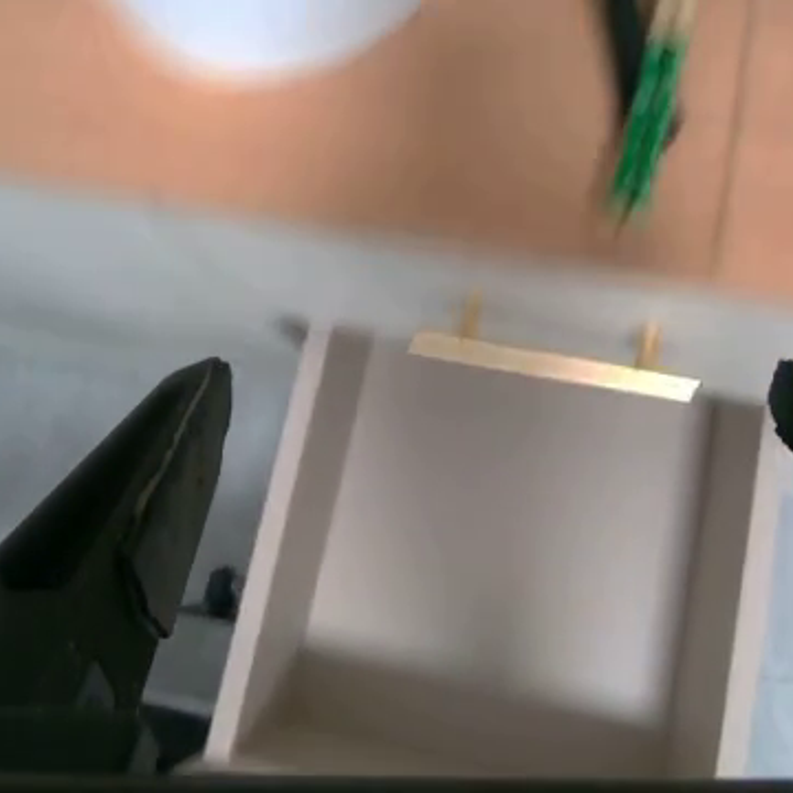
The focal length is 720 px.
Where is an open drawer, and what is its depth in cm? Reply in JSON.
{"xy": [501, 573], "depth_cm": 63.2}
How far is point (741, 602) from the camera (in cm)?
51.0
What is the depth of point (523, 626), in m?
0.62
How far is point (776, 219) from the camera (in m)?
0.27
